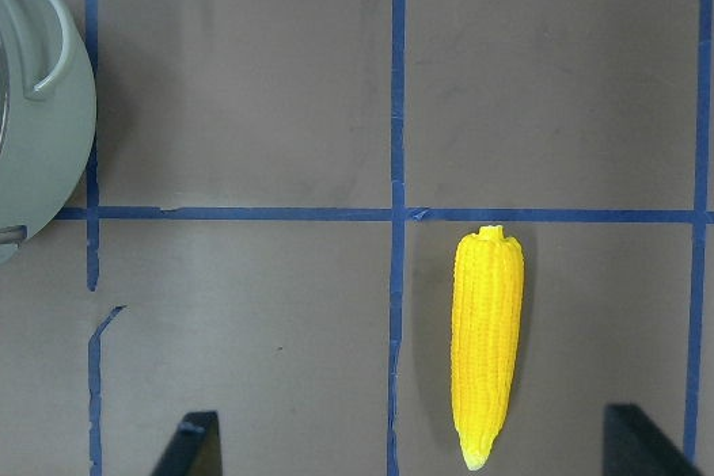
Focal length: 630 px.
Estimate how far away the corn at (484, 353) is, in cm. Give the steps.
True span: about 18.6 cm
Edges: (479, 467), (491, 226)
Span in the image = sqrt((491 - 479)^2 + (467 - 226)^2) = 241 px
Depth = focal length * true span / span in the image = 630 * 18.6 / 241 = 48.6 cm
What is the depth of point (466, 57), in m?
0.491
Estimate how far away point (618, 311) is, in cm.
49.9
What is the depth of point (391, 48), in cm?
49.2
